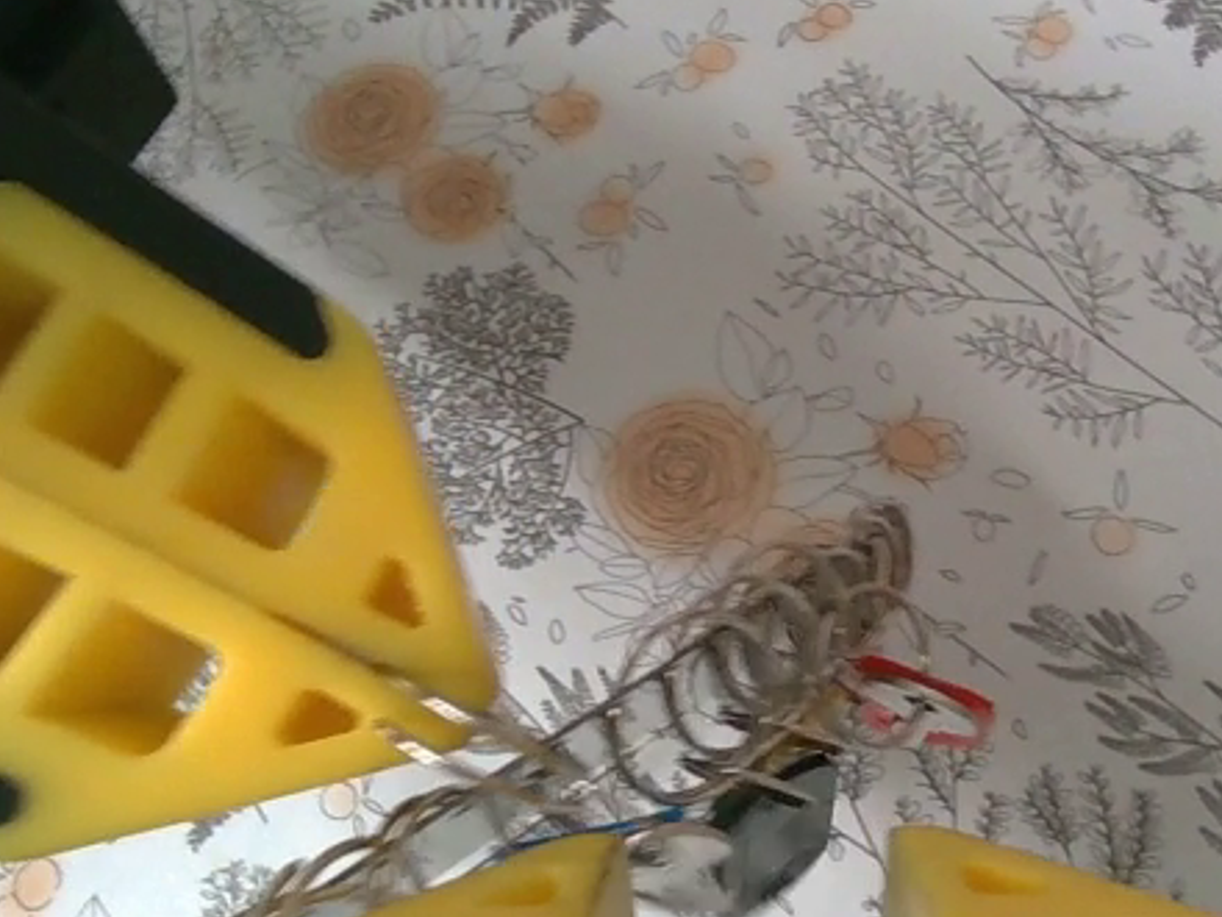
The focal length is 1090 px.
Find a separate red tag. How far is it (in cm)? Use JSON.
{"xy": [895, 690], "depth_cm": 22.9}
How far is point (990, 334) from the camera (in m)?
0.266
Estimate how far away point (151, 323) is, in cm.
8.6
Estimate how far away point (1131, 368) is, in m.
0.259
